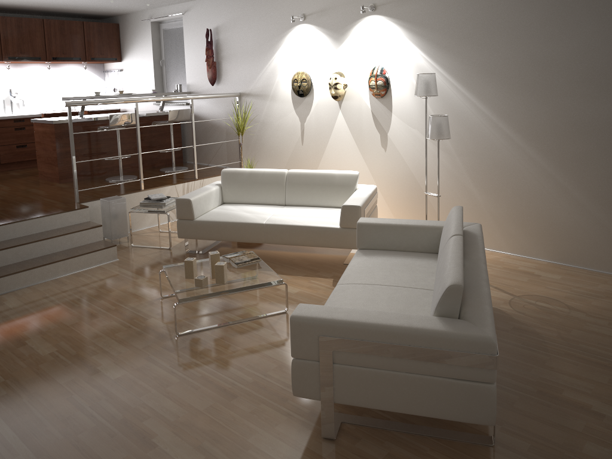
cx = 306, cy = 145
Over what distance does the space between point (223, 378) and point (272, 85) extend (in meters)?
4.19

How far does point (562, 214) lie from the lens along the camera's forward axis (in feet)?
14.6

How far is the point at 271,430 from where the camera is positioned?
2.48 m

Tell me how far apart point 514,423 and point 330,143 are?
12.7 ft

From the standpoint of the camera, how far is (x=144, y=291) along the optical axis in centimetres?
418

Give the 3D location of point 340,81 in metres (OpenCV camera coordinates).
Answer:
(0.38, -0.70, 5.75)

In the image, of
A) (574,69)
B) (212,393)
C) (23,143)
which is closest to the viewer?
(212,393)

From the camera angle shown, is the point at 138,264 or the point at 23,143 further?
the point at 23,143

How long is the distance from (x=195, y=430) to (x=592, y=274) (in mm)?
3366

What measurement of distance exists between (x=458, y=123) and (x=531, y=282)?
5.20 ft

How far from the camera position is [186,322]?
11.9 feet

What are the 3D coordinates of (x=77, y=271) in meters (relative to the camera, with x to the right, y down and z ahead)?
(-2.04, 1.12, 4.68)

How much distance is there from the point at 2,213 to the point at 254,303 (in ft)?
9.33

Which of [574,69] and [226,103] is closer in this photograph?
[574,69]

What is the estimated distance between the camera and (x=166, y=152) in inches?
283

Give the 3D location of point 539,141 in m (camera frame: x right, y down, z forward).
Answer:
(2.01, -0.03, 4.51)

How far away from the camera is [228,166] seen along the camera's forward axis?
7323mm

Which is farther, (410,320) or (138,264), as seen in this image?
(138,264)

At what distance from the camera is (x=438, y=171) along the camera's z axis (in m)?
4.53

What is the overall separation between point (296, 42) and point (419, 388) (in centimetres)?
462

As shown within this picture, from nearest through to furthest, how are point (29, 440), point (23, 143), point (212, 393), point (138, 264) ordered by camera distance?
point (29, 440)
point (212, 393)
point (138, 264)
point (23, 143)

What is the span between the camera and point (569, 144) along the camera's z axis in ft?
14.3

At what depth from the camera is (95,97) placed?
261 inches
